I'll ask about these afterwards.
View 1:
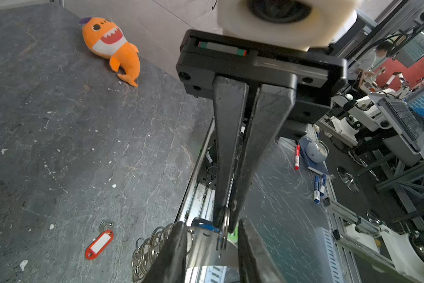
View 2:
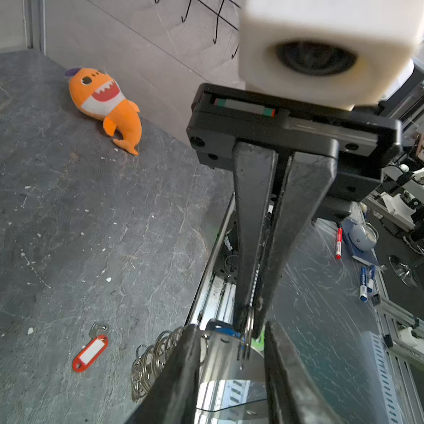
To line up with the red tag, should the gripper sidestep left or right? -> left
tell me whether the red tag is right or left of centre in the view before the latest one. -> left
